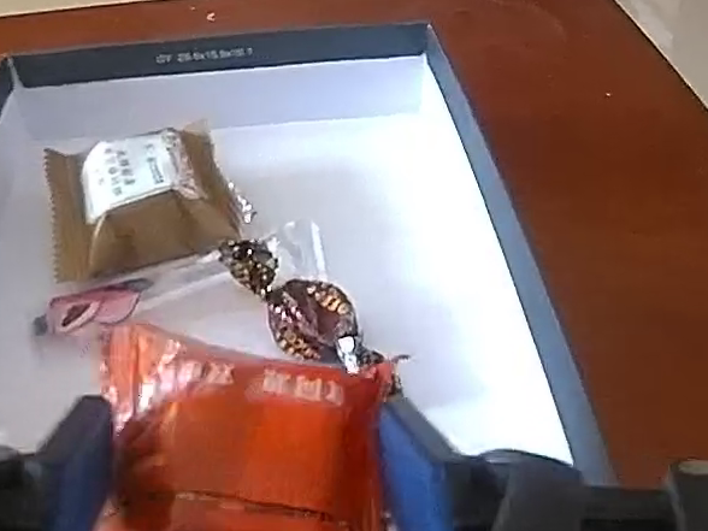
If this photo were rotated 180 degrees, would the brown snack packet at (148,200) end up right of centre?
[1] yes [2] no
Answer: [1] yes
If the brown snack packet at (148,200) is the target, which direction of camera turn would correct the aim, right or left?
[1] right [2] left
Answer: [2] left
